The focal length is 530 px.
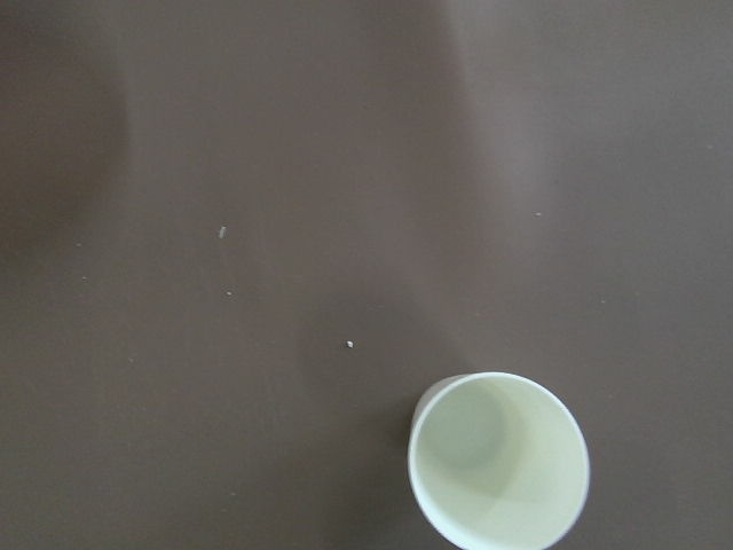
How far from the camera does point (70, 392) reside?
1.019ft

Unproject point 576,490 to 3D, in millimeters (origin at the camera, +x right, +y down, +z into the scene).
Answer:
(92, 94, 235)

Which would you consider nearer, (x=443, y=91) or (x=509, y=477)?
(x=509, y=477)

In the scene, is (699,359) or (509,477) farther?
(699,359)

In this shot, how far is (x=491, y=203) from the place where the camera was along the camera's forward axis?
12.72 inches

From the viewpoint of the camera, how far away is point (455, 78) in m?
0.33

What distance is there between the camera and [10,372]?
311 millimetres

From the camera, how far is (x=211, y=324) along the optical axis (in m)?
0.32

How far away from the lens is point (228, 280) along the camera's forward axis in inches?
12.51

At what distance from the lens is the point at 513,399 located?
30.2cm

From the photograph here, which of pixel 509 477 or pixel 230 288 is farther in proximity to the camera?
pixel 230 288

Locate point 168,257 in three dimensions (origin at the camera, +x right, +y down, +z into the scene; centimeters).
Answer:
(-11.8, -1.3, 31.9)

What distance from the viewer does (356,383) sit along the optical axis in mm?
312

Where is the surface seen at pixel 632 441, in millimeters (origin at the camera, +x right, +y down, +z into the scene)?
(155, 95, 310)

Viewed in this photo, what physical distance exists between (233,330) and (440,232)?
0.449 feet

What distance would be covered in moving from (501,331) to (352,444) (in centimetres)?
10.9

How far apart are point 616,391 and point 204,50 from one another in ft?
1.06

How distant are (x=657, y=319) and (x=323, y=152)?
224 mm

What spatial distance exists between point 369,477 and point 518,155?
0.694 ft

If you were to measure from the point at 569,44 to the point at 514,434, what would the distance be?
0.794 feet

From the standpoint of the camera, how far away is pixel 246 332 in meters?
0.32
